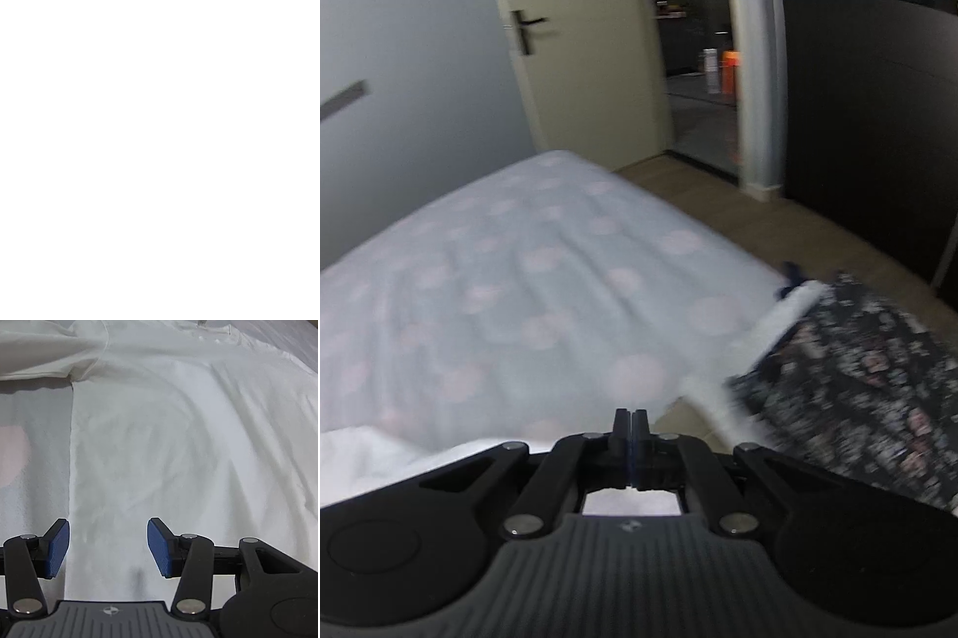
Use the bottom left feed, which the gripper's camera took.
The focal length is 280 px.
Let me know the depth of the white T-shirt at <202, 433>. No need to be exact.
Roughly 30 cm from the viewpoint.
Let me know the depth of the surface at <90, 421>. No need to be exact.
Roughly 26 cm from the viewpoint.
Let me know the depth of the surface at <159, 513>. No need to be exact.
Roughly 23 cm from the viewpoint.
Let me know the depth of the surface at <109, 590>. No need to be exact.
Roughly 18 cm from the viewpoint.
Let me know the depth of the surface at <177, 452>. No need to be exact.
Roughly 27 cm from the viewpoint.
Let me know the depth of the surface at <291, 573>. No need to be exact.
Roughly 8 cm from the viewpoint.
